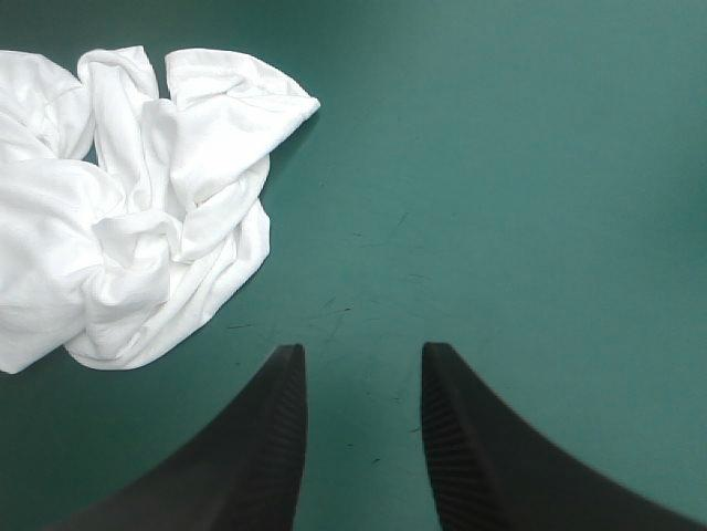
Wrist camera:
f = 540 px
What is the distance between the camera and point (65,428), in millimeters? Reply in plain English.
The range from the camera to point (65,428) is 362 mm.
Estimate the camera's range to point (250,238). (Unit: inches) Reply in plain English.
Point (250,238) lies at roughly 15.4 in from the camera.
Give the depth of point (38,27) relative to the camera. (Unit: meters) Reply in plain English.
Measured from the camera, point (38,27) is 0.438 m away.
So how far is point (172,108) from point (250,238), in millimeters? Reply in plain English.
The vector from point (172,108) to point (250,238) has a length of 102 mm.
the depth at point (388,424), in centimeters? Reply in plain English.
Seen from the camera, point (388,424) lies at a depth of 37.1 cm.
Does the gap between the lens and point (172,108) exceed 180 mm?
Yes
